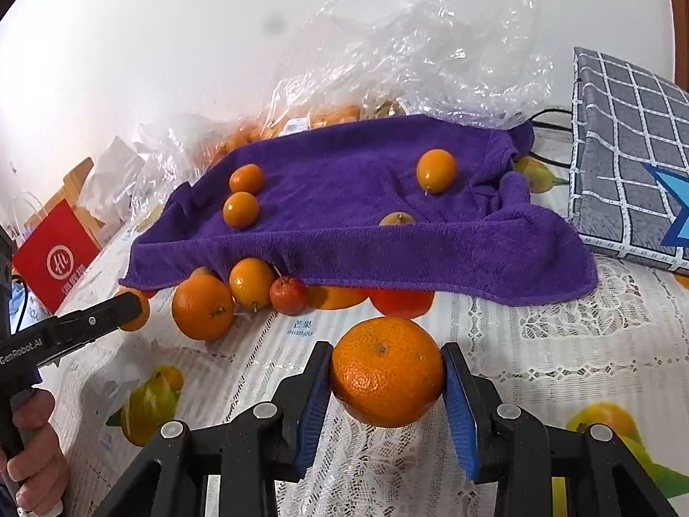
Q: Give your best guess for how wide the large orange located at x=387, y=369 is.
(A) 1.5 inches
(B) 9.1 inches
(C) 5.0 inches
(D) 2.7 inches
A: A
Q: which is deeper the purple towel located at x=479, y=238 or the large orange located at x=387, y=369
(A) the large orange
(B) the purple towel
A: B
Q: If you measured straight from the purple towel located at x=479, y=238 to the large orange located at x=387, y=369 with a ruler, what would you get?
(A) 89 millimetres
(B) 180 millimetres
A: A
